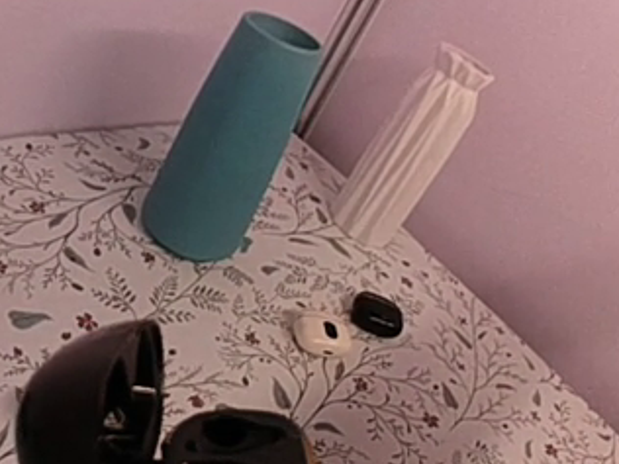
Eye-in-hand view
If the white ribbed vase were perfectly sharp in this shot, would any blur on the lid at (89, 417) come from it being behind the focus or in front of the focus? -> in front of the focus
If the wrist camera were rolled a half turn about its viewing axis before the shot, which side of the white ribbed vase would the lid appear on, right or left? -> right
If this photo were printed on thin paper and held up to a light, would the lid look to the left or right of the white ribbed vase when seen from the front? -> left
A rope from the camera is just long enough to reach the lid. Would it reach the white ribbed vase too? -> no
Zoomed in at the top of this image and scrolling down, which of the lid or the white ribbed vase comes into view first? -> the white ribbed vase
